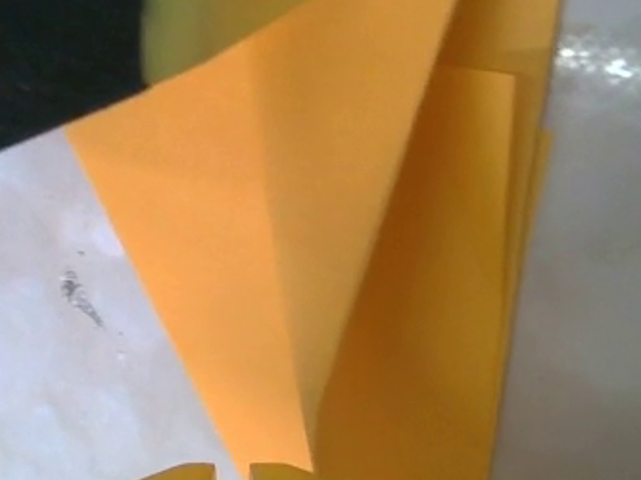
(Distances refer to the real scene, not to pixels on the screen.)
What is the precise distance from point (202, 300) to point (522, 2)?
0.065 meters

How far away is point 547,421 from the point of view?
0.095 metres

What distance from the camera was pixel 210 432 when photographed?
0.411 feet

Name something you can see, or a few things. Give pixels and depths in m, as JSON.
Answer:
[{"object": "folded paper", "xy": [384, 225], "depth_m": 0.101}]

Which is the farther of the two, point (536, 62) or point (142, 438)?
point (142, 438)

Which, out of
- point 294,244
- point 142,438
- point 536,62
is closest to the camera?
point 536,62

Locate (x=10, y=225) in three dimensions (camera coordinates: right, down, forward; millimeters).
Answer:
(-62, -3, 146)

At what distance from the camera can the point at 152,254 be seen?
0.125 metres

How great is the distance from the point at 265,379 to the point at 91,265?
0.136 feet

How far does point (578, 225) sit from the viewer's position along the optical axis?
89 mm

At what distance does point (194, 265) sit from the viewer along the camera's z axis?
12.1 centimetres

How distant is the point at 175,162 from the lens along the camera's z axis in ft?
0.392

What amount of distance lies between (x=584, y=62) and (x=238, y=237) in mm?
54

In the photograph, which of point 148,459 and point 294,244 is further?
point 148,459

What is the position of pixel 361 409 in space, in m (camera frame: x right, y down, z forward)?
(0.006, 0.024, 0.108)

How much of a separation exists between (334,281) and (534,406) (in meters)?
0.030

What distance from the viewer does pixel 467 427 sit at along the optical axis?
0.328 ft

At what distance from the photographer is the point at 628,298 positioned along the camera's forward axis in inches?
3.45
